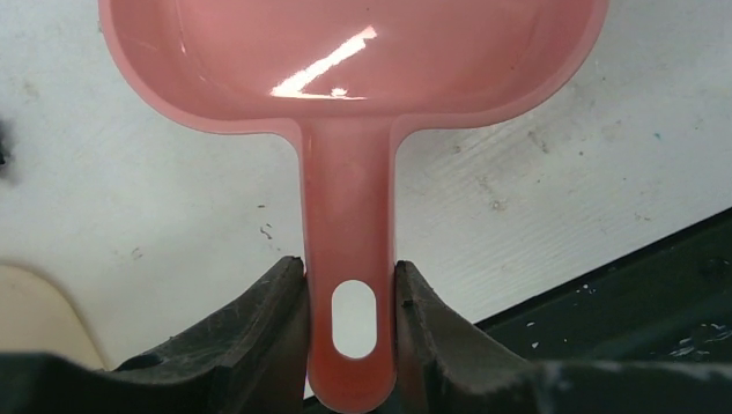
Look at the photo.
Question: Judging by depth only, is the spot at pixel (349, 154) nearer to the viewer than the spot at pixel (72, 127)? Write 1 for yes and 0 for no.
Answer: 1

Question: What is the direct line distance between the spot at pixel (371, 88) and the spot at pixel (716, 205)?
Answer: 19.3 cm

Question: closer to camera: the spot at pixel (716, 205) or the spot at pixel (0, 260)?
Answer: the spot at pixel (716, 205)

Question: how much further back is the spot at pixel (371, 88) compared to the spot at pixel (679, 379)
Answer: 11.9 cm

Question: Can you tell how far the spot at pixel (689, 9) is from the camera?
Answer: 21.0 cm

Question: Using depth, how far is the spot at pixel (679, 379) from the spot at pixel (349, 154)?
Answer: 10.6 cm

